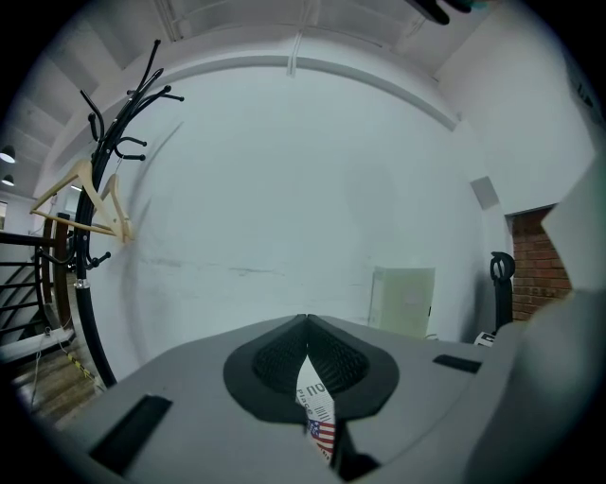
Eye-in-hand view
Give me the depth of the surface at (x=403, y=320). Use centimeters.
37.9 centimeters
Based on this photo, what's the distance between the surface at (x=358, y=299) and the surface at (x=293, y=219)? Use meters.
0.323 meters
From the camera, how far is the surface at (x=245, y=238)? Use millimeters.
397 millimeters
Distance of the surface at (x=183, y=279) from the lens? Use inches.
14.2 inches
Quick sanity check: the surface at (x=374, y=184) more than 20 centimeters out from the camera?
yes
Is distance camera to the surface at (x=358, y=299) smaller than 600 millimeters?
yes
